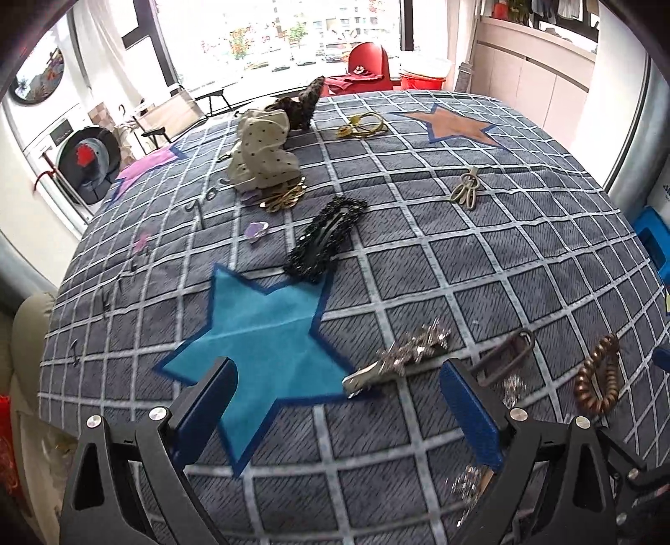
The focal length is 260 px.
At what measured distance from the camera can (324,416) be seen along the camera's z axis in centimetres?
11.4

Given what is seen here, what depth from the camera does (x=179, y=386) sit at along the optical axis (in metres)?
0.126

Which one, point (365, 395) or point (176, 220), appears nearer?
point (365, 395)

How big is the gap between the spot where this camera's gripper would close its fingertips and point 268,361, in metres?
0.037

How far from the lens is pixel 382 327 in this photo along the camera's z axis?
13.5 cm

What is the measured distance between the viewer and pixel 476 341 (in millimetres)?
124

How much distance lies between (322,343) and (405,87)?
182.8 cm

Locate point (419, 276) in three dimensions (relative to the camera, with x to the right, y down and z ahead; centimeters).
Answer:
(4.9, -0.6, 14.9)

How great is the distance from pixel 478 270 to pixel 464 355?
2.27 inches

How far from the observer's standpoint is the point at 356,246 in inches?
6.52

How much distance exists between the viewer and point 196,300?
156mm

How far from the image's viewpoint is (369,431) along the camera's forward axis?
0.108 metres

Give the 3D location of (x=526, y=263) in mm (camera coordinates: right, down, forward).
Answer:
(131, -16, 145)

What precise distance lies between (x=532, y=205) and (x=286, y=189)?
0.715ft

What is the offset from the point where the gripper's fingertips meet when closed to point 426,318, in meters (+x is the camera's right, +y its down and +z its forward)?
(0.048, -0.018, 0.004)

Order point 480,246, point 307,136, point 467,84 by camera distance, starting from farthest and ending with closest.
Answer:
point 467,84, point 307,136, point 480,246

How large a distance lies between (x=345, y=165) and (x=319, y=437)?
211 millimetres

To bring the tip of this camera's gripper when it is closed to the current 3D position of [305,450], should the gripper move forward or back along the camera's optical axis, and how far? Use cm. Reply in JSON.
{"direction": "back", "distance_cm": 2.5}

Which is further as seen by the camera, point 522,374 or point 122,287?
point 122,287

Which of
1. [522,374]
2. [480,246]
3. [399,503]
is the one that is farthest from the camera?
[480,246]

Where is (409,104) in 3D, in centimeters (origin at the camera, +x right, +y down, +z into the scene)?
(10.7, -27.1, 30.4)

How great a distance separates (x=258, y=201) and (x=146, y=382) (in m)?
0.164

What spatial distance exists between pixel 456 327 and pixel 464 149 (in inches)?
8.10

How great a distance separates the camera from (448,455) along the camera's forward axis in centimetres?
9.6

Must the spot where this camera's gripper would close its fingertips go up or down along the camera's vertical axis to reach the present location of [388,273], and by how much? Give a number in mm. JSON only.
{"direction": "up", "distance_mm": 43}

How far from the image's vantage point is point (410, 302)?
5.54 inches

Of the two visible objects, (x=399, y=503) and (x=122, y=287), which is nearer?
(x=399, y=503)
